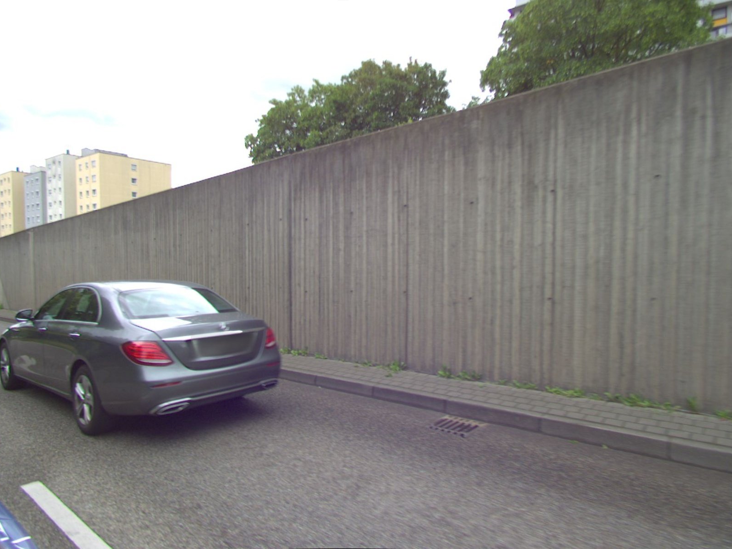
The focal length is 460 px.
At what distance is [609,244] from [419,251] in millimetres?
2205

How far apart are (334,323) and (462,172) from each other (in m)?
2.79

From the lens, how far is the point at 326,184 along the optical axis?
7.01 meters

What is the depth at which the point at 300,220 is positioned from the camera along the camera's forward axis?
7398 millimetres

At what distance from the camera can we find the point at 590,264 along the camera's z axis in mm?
4854

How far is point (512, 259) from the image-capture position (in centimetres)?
531

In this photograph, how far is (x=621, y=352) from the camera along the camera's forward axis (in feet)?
15.3

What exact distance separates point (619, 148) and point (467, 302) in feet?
7.40

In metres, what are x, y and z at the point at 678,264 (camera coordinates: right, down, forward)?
(2.89, -0.10, 4.37)

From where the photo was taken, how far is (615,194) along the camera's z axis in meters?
4.67

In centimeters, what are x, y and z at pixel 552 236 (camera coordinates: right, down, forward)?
(201, -40, 502)

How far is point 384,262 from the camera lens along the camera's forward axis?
6408 millimetres

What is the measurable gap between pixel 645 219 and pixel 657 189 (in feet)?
0.94

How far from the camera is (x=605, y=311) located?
4.75m

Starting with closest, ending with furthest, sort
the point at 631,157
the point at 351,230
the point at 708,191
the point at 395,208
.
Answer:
1. the point at 708,191
2. the point at 631,157
3. the point at 395,208
4. the point at 351,230

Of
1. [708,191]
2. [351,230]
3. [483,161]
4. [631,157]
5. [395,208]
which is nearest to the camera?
[708,191]

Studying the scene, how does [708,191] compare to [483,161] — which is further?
[483,161]

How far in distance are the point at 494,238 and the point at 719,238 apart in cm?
205

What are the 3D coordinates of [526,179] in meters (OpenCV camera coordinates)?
(1.80, -1.03, 5.20)

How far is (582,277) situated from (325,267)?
144 inches

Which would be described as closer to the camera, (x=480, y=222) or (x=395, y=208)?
(x=480, y=222)

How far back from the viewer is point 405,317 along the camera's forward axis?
20.5 ft

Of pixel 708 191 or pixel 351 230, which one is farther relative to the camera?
pixel 351 230
